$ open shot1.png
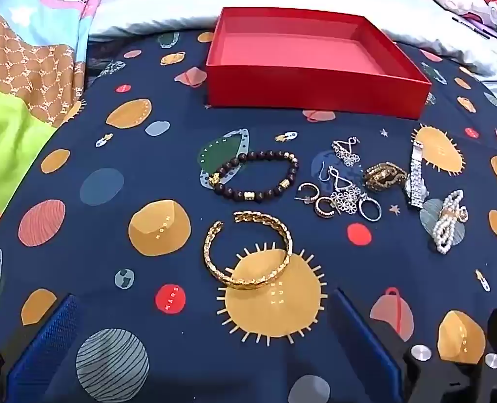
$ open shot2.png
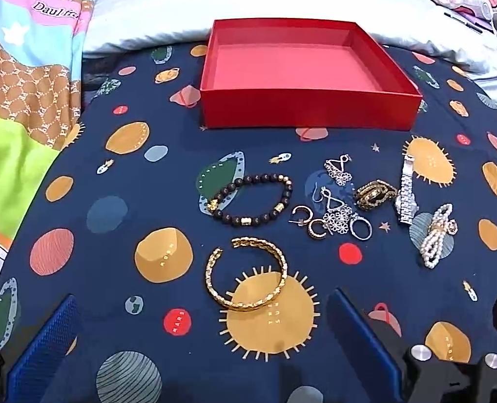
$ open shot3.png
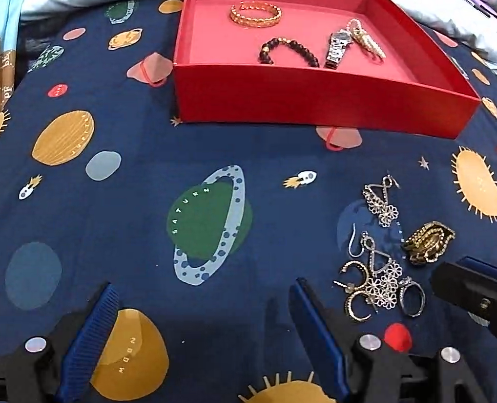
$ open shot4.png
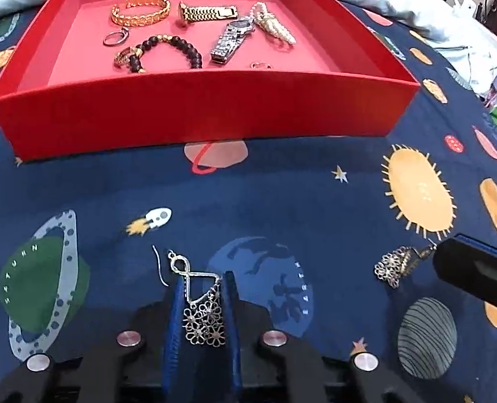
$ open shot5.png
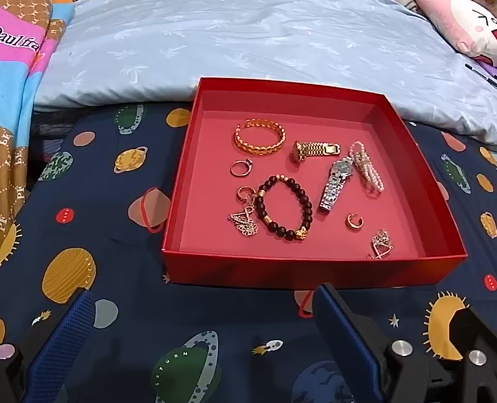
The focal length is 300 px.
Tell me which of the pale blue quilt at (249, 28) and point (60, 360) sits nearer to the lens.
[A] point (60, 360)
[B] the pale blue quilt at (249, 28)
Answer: A
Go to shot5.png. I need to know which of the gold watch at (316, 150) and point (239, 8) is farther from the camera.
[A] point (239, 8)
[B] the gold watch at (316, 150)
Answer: A
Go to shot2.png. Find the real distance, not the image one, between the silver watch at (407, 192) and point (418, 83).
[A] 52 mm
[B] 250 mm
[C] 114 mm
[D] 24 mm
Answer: B
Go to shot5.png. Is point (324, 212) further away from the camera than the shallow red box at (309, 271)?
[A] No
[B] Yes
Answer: B
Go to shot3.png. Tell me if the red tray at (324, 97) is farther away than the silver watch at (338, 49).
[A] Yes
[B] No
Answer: B
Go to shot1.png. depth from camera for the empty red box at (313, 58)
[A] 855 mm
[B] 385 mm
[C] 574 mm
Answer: B
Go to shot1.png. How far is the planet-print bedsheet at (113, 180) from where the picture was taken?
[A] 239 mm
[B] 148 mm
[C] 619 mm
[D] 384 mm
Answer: A
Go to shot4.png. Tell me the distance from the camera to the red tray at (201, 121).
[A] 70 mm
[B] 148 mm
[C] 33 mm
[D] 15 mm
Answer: B
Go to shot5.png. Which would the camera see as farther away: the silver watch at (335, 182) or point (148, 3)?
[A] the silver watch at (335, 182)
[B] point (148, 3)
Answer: B
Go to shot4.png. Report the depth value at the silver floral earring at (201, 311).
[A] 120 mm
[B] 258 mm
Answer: A
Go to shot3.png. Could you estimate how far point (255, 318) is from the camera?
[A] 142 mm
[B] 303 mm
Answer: A
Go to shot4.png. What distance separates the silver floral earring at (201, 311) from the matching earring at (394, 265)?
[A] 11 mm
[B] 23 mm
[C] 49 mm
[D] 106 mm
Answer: D
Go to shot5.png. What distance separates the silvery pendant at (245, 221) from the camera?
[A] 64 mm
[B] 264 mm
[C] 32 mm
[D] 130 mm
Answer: B
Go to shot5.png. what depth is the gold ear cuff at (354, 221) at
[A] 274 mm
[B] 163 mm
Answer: A
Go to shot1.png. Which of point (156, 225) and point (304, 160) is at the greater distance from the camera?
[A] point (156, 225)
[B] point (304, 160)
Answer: B
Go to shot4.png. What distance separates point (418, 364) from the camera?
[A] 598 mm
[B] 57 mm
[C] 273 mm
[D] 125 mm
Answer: D
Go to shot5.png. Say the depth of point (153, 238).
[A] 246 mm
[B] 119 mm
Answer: A
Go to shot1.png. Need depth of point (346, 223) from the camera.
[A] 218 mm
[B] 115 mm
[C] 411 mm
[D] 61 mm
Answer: A
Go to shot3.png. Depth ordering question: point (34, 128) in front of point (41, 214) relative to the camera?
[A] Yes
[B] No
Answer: B
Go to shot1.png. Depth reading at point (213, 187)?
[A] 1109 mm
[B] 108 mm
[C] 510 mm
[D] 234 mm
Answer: D
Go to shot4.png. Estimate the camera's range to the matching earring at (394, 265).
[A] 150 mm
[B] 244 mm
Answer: A
